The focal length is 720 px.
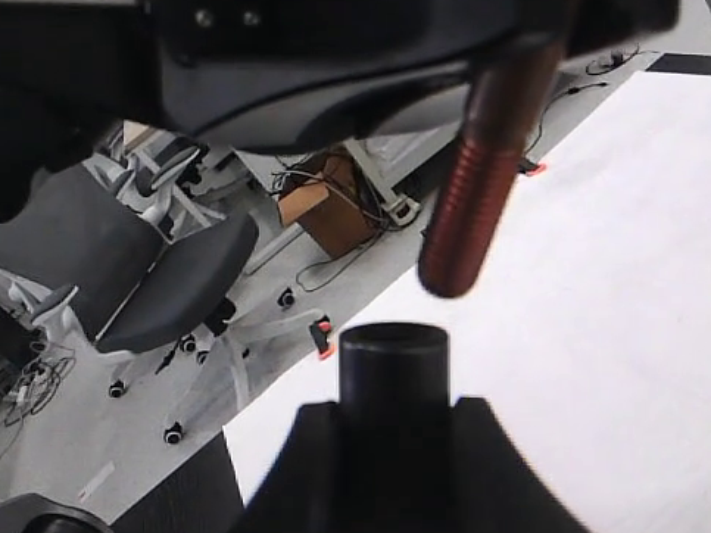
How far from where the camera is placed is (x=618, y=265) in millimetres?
566

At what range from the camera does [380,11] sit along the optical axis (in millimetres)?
94

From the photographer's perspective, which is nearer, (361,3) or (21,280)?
(361,3)

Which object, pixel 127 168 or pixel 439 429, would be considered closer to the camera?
pixel 439 429

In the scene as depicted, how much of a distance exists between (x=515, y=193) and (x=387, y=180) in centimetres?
181.2

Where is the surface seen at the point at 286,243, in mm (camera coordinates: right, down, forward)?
(-293, -98, 3049)

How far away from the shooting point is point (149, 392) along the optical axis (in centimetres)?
276.0

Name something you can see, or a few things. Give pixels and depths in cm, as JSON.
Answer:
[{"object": "dark office chair", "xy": [162, 283], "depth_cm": 230.1}, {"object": "black cylindrical sleeve", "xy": [393, 385], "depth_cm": 10.4}, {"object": "grey floor", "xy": [68, 423], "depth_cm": 304.2}]

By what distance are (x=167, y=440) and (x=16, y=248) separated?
0.76 meters

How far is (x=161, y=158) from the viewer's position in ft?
10.05

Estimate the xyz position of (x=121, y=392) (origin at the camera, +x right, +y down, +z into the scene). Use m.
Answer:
(-0.927, 0.496, 2.932)

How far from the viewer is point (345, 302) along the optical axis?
2366mm

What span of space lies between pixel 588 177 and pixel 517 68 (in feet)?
2.07

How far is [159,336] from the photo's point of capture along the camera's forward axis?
81.08 inches

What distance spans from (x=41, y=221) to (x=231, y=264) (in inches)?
24.66

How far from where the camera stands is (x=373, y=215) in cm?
256.3

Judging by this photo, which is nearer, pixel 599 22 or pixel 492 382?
pixel 599 22

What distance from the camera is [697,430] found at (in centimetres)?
42.2
